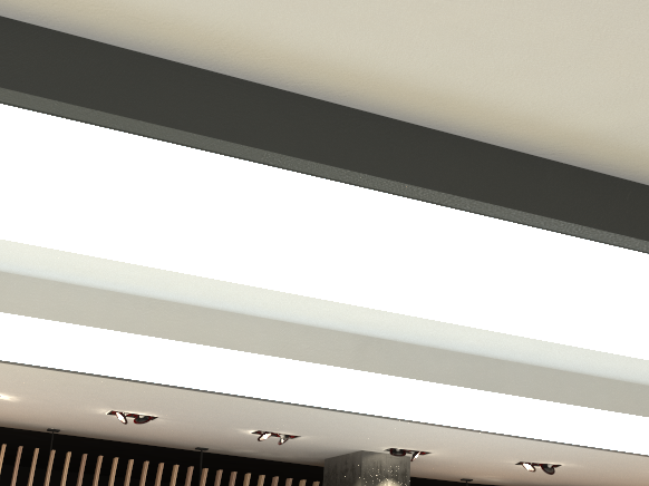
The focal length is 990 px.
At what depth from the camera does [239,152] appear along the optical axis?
10.9ft

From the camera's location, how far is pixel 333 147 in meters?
3.40

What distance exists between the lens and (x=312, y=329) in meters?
6.35

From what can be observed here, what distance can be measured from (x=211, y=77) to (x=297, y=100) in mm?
311

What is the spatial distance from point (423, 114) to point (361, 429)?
7094 millimetres

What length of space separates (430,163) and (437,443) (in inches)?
298

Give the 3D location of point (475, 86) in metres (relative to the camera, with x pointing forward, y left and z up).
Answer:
(3.27, -0.50, 0.52)

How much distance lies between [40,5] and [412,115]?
1313 millimetres

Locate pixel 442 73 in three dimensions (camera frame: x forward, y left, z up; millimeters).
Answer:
(3201, -383, 554)

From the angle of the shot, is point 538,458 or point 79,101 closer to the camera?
point 79,101

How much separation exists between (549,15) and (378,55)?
558 millimetres

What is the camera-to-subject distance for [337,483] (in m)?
12.1

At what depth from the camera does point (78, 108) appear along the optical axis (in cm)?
309

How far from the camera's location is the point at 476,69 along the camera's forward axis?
3.17 m

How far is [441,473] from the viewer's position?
13.1 metres

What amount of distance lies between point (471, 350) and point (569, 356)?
65cm

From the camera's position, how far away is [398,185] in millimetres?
3494

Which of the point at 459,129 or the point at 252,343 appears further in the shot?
the point at 252,343

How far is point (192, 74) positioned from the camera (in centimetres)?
326

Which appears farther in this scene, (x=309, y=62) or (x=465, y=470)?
(x=465, y=470)

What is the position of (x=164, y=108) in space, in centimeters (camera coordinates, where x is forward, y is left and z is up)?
(319, 52, 44)

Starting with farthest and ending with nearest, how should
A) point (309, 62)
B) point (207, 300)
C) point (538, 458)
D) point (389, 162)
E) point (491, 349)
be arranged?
point (538, 458), point (491, 349), point (207, 300), point (389, 162), point (309, 62)

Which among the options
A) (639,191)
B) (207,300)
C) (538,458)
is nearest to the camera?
(639,191)
